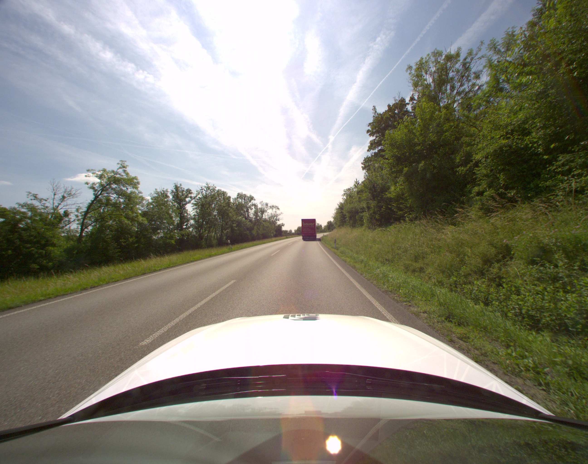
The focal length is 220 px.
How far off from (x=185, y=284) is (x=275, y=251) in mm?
11464

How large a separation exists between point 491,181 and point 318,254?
32.7 feet

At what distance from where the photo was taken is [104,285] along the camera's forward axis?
714 cm

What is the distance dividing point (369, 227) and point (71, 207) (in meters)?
40.5

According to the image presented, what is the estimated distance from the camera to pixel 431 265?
6.99 metres

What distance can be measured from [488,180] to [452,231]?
9.36 ft

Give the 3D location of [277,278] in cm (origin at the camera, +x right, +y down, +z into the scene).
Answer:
(-69, 160, 744)

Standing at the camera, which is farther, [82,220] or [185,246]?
[185,246]

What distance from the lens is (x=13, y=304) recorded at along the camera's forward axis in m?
5.02

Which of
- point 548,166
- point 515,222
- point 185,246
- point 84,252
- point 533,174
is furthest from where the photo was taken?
point 185,246

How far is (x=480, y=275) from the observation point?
532 cm

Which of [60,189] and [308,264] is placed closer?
[308,264]

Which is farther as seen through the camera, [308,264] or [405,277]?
[308,264]

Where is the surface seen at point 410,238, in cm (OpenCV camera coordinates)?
(527, 35, 1034)

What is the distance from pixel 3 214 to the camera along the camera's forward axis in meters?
17.3

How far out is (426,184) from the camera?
11.5 metres

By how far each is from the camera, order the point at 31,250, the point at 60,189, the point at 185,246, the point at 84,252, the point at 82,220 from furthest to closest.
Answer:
the point at 185,246
the point at 60,189
the point at 82,220
the point at 84,252
the point at 31,250

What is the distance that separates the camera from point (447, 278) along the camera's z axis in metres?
6.11

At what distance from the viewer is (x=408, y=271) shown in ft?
26.3

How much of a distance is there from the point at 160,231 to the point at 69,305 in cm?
3165

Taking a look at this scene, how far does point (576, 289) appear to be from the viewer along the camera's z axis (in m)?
3.43

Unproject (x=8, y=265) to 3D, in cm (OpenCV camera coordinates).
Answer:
(-2380, 285, 1806)

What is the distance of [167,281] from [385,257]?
9.18m
